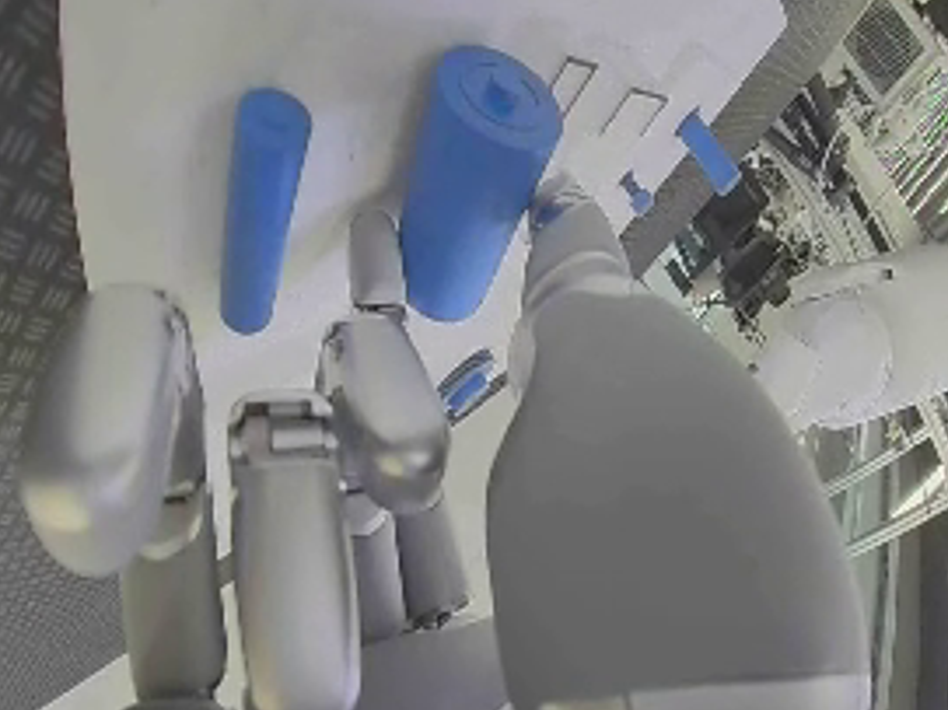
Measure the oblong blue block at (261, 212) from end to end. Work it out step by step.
Real span ≈ 4.9 cm
Edges: (247, 331), (277, 92)
Apparent span = √((277 − 247)² + (331 − 92)²) = 241 px
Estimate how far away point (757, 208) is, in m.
1.657
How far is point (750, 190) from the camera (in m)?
1.663
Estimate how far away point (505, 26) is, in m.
0.115
